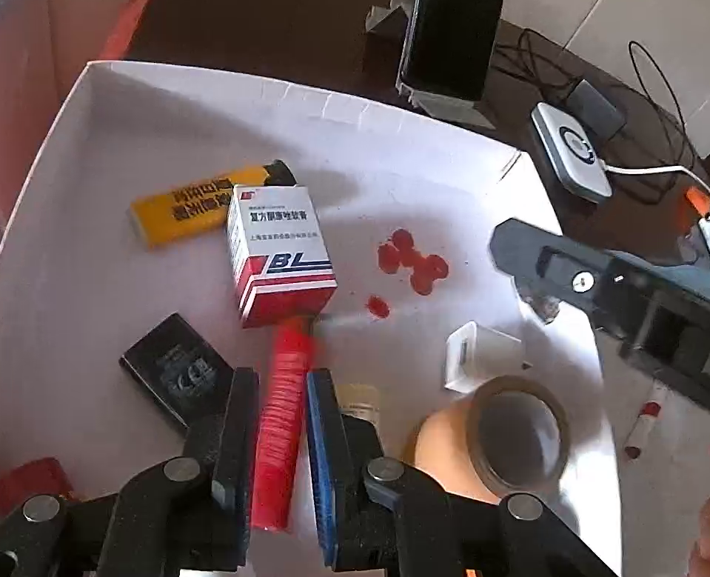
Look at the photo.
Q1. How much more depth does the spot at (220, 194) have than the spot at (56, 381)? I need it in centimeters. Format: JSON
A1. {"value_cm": 5.3}

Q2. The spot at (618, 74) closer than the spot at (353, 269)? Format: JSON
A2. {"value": false}

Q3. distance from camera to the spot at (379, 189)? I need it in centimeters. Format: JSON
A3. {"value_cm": 24.7}

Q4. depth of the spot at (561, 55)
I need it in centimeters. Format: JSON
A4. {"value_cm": 51.3}

